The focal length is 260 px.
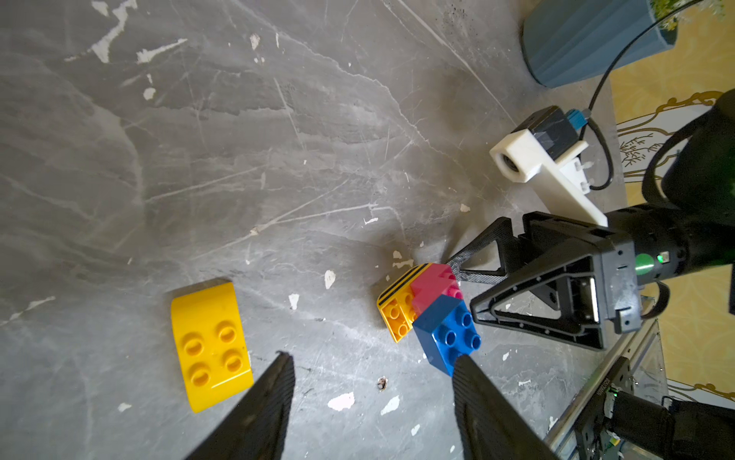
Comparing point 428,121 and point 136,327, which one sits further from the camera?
point 428,121

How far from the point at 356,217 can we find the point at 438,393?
179mm

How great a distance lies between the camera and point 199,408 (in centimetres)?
14.3

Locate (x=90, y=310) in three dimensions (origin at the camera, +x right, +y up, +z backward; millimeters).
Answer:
(-146, -43, -134)

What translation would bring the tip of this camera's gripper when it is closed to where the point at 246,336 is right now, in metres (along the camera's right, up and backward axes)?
(-0.082, -0.020, -0.075)

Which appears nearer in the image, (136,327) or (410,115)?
(136,327)

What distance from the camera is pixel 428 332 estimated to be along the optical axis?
16.4cm

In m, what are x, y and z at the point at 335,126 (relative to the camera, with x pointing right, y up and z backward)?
(-0.028, 0.073, -0.210)

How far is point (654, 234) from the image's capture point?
0.188 meters

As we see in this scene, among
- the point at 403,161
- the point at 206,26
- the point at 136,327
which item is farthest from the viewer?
the point at 403,161

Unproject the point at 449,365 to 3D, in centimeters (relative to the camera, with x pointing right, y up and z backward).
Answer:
(5.1, -8.6, -16.5)

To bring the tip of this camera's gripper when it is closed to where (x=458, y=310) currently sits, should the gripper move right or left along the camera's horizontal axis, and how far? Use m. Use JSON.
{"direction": "right", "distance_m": 0.058}

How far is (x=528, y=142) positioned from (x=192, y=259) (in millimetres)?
246

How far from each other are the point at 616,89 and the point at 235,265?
0.781 m

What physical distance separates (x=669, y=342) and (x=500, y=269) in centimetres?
64.9

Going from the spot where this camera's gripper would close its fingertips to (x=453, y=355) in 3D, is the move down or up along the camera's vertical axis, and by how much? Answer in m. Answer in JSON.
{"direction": "down", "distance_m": 0.030}

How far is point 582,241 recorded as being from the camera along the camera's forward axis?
0.586ft

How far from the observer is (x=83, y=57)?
13.8 cm

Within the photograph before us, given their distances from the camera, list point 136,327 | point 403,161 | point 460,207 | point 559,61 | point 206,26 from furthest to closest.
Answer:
point 559,61 → point 460,207 → point 403,161 → point 206,26 → point 136,327

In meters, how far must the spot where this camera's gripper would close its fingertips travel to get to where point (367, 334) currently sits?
0.123

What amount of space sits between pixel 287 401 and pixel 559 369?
0.424 m

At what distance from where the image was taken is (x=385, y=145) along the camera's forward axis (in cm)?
23.4

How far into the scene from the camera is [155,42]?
154 mm

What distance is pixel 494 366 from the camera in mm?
293

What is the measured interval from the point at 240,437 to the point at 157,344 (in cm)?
12.3

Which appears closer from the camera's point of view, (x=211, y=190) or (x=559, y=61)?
(x=211, y=190)

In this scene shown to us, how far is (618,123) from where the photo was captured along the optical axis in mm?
565
